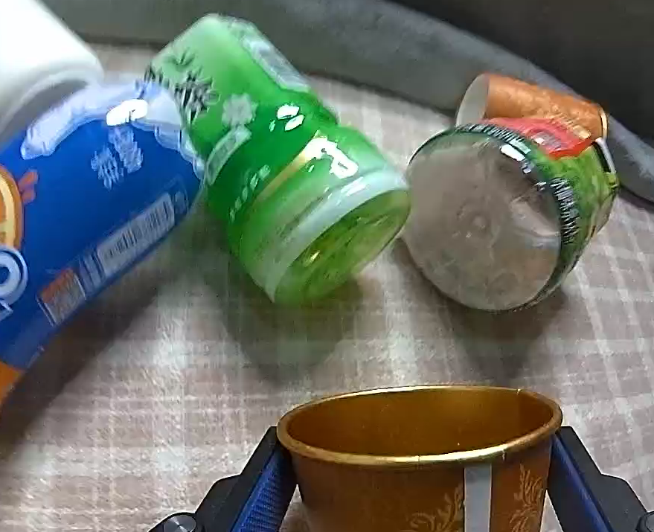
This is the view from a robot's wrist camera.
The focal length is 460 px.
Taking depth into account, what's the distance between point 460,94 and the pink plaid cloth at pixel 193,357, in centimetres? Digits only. 23.5
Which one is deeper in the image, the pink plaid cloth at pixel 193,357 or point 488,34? point 488,34
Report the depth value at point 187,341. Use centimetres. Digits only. 16.2
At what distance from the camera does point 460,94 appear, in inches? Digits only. 11.2
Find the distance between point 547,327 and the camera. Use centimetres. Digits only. 22.7
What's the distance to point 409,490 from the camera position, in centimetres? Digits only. 7.5
